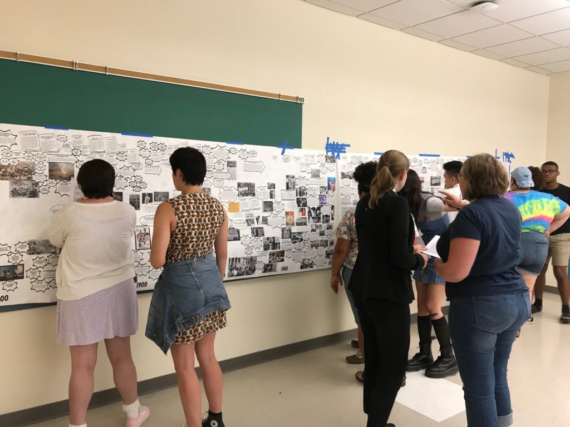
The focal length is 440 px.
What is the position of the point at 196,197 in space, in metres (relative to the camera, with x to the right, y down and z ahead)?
(-0.44, -0.08, 2.15)

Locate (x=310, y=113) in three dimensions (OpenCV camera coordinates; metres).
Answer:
(0.21, -0.83, 3.61)

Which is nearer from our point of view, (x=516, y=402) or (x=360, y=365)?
(x=516, y=402)

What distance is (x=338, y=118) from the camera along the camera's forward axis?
3807 millimetres

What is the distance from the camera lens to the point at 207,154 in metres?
3.04

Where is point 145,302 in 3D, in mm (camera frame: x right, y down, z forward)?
(-933, 594, 2912)

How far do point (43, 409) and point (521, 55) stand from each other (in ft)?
18.5

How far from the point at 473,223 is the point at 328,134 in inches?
80.8

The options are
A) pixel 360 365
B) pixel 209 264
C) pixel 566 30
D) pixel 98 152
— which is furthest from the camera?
pixel 566 30

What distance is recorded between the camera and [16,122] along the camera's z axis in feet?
7.95

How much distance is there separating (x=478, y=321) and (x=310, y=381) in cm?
161

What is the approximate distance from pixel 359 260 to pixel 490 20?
2.96 meters

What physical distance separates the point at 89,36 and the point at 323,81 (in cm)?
184

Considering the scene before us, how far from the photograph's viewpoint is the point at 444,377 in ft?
10.7

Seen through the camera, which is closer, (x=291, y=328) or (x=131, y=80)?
(x=131, y=80)

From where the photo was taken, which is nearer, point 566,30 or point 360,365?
point 360,365

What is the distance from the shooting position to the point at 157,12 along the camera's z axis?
9.21ft

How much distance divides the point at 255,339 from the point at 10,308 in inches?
66.6

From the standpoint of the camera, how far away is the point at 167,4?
2836 mm

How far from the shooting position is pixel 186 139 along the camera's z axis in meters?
2.96

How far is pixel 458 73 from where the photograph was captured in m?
4.79

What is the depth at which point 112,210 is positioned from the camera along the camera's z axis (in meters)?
2.32

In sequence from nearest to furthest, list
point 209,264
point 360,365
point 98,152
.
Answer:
point 209,264 < point 98,152 < point 360,365
